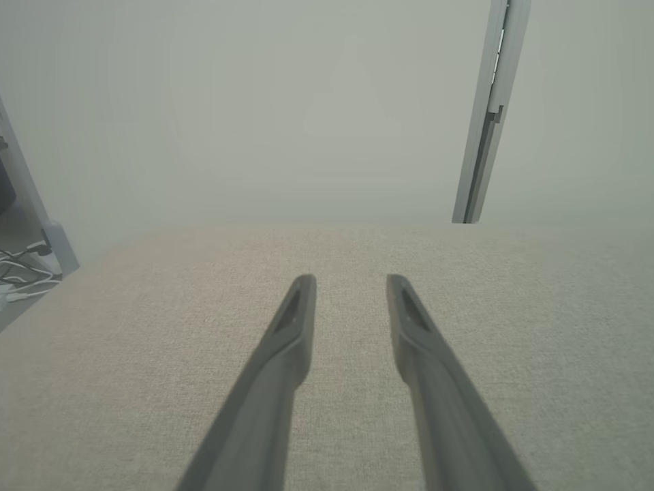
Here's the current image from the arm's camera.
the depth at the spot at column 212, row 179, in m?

0.773 m.

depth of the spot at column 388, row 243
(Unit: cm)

42.1 cm.

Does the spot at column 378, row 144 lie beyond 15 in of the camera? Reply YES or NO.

YES.

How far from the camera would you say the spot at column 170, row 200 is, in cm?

80.0 cm.

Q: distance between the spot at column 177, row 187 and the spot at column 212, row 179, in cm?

8.4 cm.

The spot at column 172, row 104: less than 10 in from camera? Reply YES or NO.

NO.

